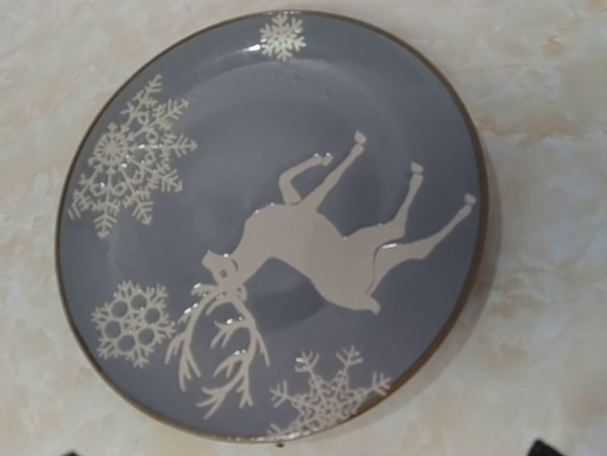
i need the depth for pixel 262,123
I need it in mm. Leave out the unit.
245
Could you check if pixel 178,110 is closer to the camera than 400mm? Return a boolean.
True
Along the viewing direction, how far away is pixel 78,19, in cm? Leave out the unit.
32.5
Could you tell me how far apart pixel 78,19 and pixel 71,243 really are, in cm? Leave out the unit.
19.1
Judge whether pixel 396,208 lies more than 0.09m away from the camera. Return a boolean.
True
